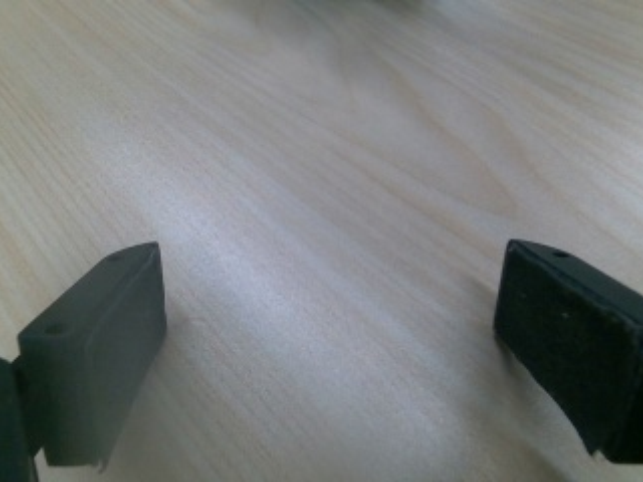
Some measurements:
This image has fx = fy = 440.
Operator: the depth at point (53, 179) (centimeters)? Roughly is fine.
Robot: Approximately 12cm.
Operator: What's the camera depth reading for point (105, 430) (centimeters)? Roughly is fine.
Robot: Approximately 6cm.
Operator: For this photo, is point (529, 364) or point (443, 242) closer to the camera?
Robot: Point (529, 364).
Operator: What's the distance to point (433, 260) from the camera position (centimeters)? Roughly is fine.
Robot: Approximately 11cm.
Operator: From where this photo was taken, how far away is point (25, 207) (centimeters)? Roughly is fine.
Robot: Approximately 12cm.
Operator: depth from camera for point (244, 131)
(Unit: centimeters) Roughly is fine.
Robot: Approximately 13cm.
